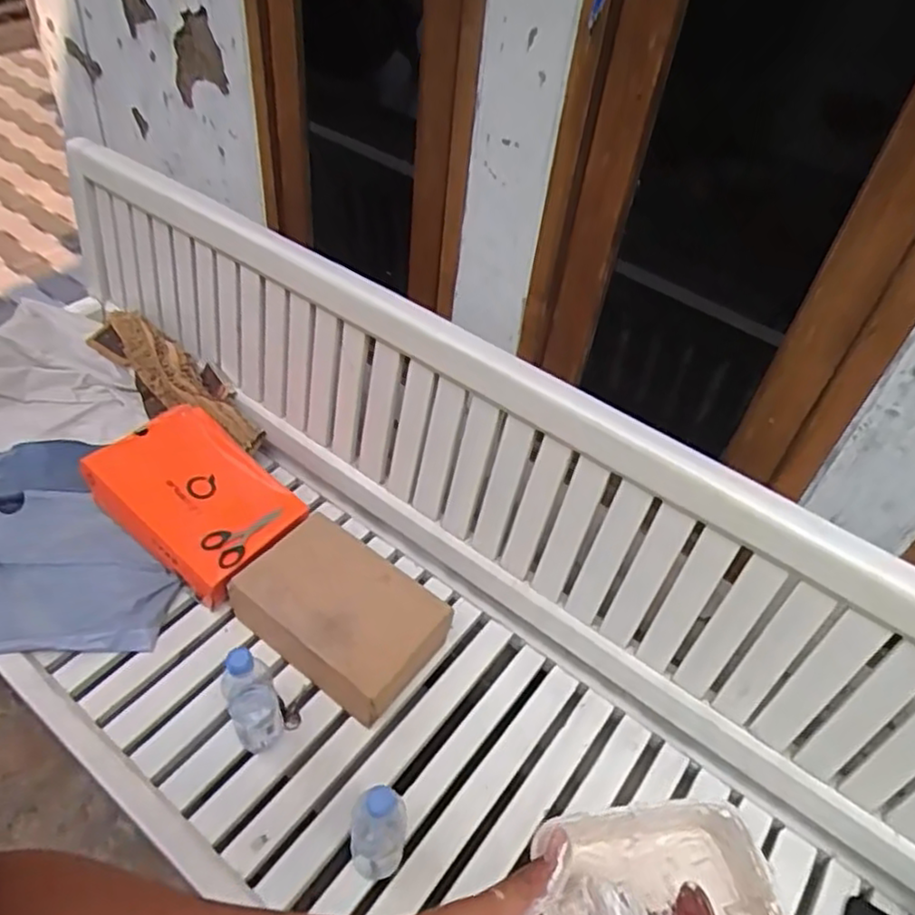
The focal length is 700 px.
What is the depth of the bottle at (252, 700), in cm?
98.8
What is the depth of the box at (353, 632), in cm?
115.6
